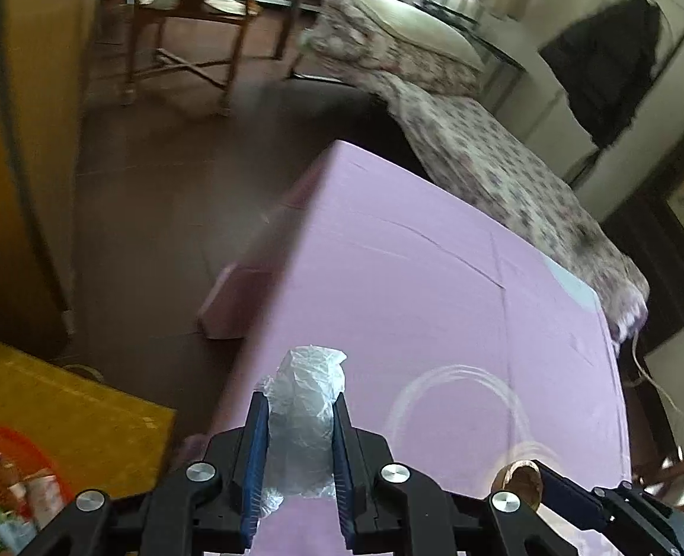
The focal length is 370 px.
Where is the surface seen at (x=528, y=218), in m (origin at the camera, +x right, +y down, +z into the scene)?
(0.521, -0.173, 0.916)

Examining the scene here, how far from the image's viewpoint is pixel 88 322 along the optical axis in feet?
2.107

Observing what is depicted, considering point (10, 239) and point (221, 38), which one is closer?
point (10, 239)

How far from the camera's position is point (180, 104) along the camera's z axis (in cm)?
124.4

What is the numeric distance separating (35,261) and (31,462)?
31.0 cm

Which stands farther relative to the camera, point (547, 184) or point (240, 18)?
point (547, 184)

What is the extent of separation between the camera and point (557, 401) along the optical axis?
321 millimetres

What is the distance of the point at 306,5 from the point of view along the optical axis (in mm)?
2584

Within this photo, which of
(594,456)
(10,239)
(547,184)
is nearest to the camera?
(594,456)

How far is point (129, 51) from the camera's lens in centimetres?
99.0

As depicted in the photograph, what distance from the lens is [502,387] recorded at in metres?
0.297

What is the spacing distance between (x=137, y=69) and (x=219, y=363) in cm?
145.8

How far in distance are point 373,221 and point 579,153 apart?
1.647m

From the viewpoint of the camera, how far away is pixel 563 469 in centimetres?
27.2

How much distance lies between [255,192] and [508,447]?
986mm

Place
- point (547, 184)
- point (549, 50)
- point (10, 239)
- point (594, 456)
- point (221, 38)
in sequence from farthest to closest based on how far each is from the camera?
point (221, 38)
point (547, 184)
point (549, 50)
point (10, 239)
point (594, 456)

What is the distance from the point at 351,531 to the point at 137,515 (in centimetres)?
4.7

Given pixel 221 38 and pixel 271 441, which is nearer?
pixel 271 441

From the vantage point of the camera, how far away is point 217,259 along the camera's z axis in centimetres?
87.0

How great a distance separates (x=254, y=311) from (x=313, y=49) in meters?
1.273

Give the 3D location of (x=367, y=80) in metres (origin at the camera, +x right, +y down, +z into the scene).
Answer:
(0.115, -0.762, 1.266)

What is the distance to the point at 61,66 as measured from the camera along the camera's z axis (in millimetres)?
478

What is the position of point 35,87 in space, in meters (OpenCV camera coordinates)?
(-0.414, -0.289, 0.324)
